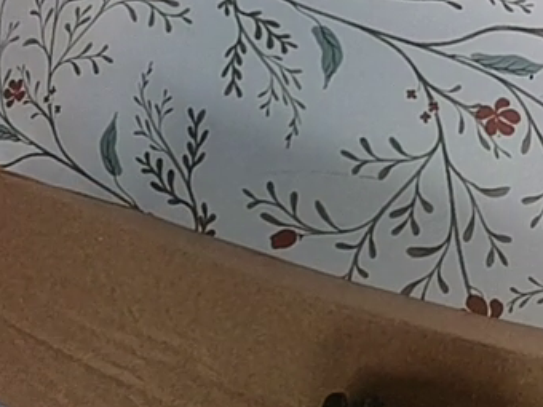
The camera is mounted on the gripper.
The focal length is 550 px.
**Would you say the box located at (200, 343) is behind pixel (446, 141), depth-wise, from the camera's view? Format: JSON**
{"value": false}

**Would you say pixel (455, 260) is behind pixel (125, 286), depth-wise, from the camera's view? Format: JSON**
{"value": true}

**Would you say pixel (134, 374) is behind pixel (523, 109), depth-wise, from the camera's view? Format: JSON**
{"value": false}

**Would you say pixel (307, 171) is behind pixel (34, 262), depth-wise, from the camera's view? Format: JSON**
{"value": true}

